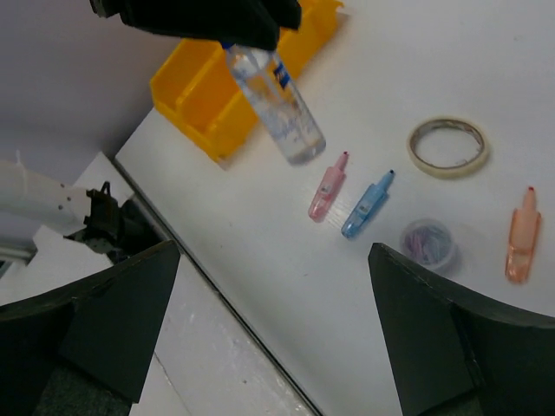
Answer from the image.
> I need to know whether the bottle @ (258,71) is less than 24 centimetres from the hand's fingertips. Reply YES or NO.
YES
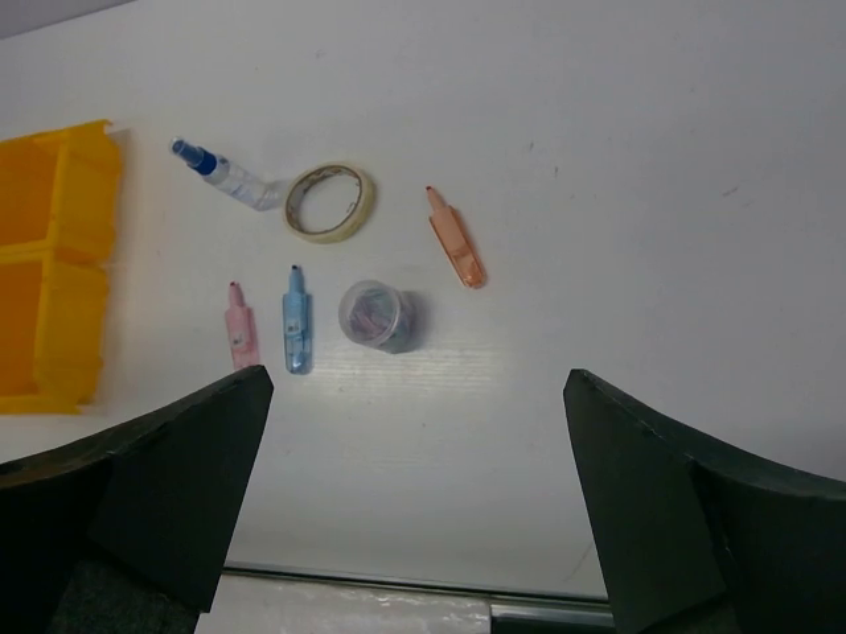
> I need to know whether the blue cap @ (198,157) is less than 85 centimetres from the hand's fingertips. Reply YES or NO.
YES
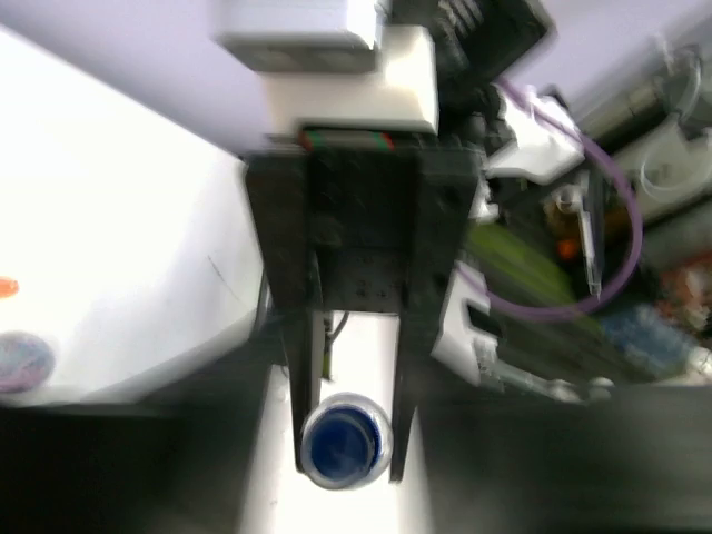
> I need to know whether the blue cap @ (345,439) is less than 2 centimetres from the hand's fingertips. Reply YES or NO.
NO
